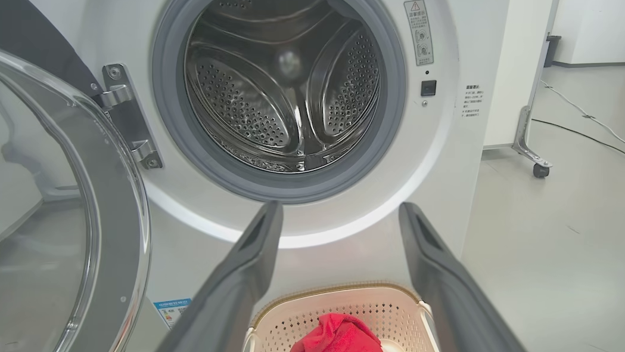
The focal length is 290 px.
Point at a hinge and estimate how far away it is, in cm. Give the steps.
Pixel: (119, 104)
Edges: (103, 66), (141, 164)
Span in the image = sqrt((141 - 103)^2 + (164 - 66)^2) = 105 px
True span ≈ 11.9 cm
Depth = focal length * true span / span in the image = 290 * 11.9 / 105 = 32.9 cm
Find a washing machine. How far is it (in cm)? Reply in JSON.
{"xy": [283, 73], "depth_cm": 69.4}
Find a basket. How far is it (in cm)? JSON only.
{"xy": [386, 306], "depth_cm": 49.9}
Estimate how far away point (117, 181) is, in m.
0.242
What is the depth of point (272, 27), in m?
0.627
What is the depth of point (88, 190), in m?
0.248
